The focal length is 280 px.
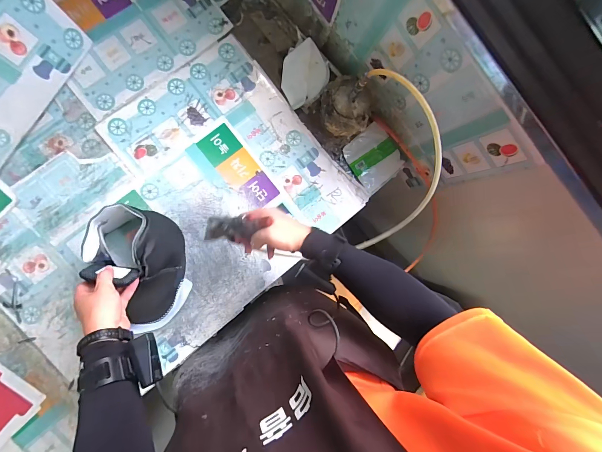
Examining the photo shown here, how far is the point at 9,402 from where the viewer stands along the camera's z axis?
61.5 cm

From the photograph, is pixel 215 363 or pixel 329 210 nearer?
pixel 215 363

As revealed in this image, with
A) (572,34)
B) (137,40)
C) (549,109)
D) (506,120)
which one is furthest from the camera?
(137,40)

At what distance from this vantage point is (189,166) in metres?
0.673

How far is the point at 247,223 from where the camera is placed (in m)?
0.462

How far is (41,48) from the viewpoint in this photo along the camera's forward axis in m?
0.581

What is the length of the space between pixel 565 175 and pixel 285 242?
464mm

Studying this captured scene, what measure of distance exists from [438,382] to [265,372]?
0.763 feet

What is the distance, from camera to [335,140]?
720 mm

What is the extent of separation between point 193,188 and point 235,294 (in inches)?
10.63

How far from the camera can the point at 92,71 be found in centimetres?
65.6

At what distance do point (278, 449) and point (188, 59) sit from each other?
30.79 inches

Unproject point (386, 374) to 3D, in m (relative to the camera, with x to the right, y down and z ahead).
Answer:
(0.130, 0.226, 0.433)

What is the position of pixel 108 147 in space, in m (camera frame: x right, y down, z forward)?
(-0.442, -0.181, 0.652)

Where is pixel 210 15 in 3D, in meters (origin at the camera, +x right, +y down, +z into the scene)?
(-0.219, -0.507, 0.682)

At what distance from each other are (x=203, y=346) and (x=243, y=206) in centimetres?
35.9

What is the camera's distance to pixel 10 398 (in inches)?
24.29

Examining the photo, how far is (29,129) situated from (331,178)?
2.275 ft

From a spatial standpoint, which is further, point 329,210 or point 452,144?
point 329,210

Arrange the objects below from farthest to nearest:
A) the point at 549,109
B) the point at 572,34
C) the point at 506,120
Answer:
1. the point at 506,120
2. the point at 549,109
3. the point at 572,34

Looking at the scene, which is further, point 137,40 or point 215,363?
point 137,40

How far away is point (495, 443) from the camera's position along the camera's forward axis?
18.9cm

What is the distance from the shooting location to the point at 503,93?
16.95 inches
